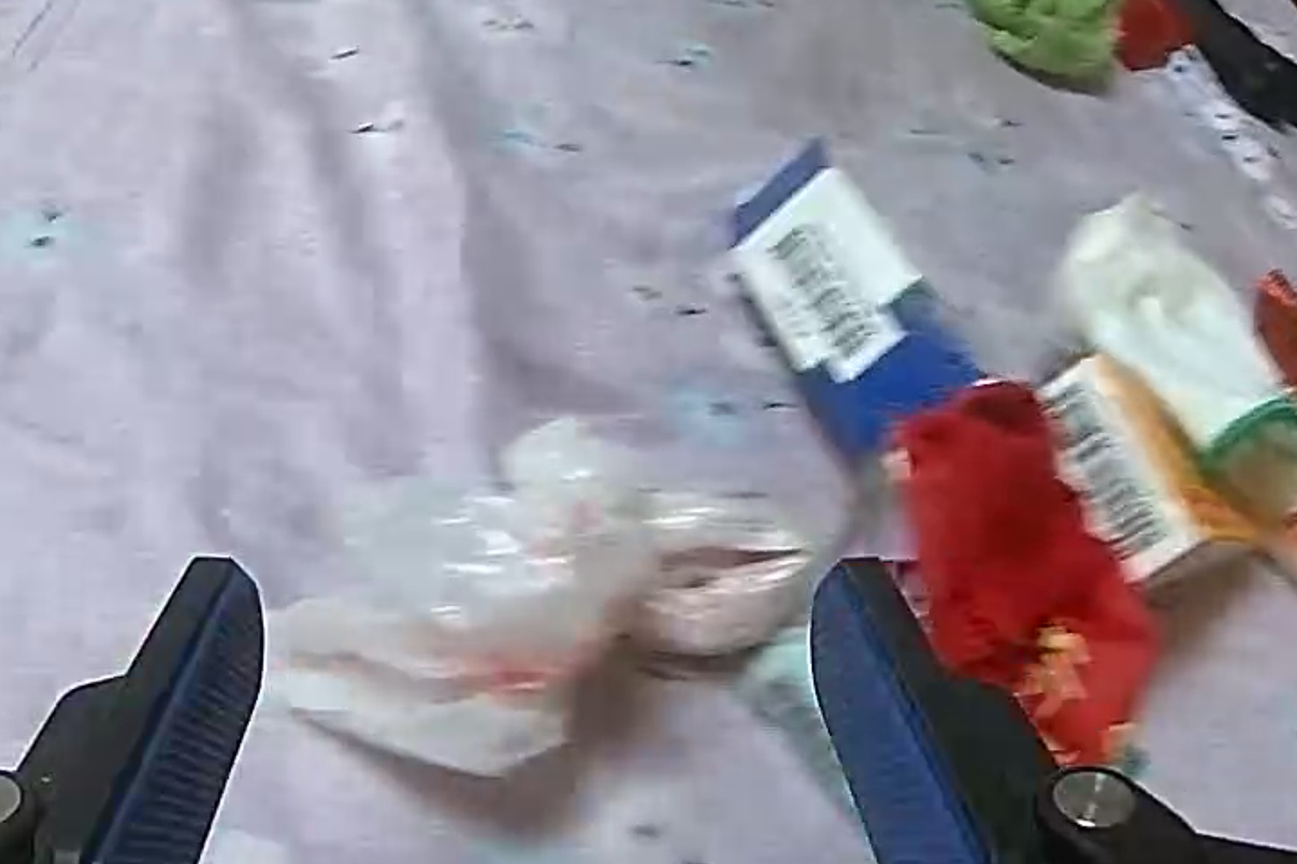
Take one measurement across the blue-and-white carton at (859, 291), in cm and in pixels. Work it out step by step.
Physical span: about 3.7 cm
Edge pixels: (776, 349), (908, 258)
Span in the image = sqrt((908 - 776)^2 + (349 - 258)^2) = 160 px
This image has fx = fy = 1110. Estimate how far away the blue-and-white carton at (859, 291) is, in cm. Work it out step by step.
Depth = focal length * physical span / span in the image = 1110 * 3.7 / 160 = 25.7 cm
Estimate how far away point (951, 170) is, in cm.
36.8
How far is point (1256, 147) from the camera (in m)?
0.46
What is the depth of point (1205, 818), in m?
0.20
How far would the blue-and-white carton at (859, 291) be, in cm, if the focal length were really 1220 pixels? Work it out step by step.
Depth = focal length * physical span / span in the image = 1220 * 3.7 / 160 = 28.2 cm
